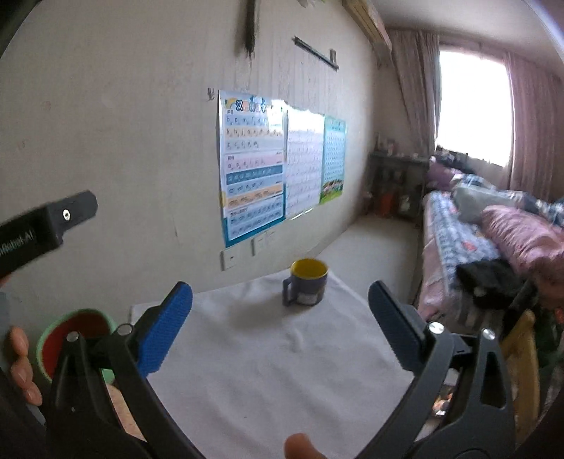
[request] The dark shelf @ x=394, y=184 — depth?
[reply] 7.4 ft.
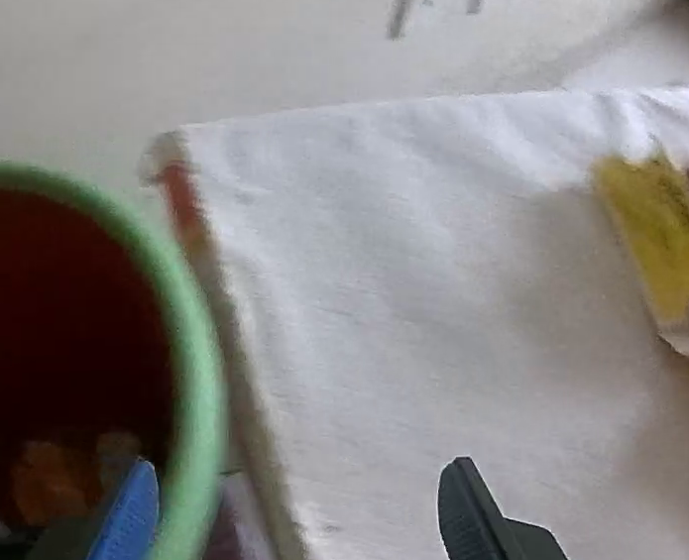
[request] The yellow box @ x=665, y=239 — depth?
[reply] 1.0 ft.
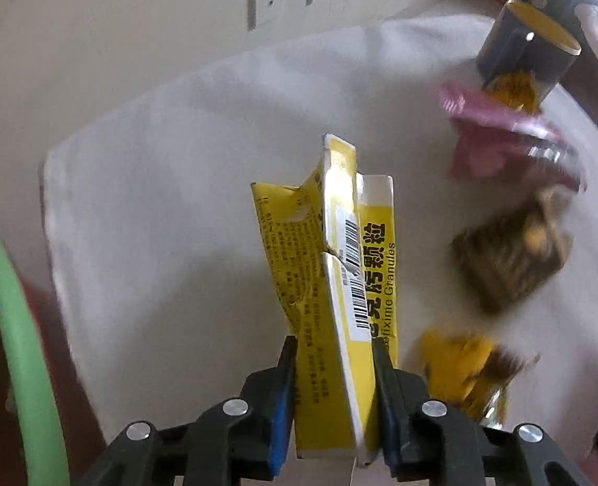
[request] The tabletop @ x=188, y=136 — depth?
[reply] 0.6 ft.
